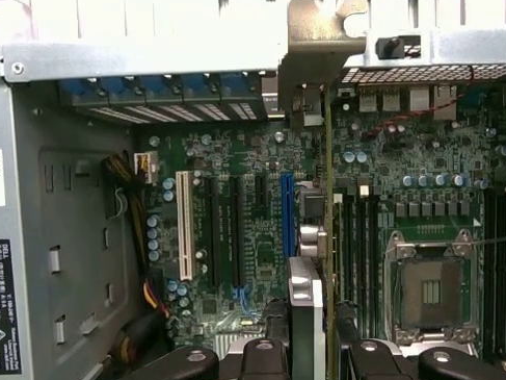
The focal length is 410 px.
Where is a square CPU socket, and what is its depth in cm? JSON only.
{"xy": [429, 280], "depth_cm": 33.2}
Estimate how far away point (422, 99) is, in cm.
29.8
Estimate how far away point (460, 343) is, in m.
0.33
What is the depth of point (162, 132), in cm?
32.6
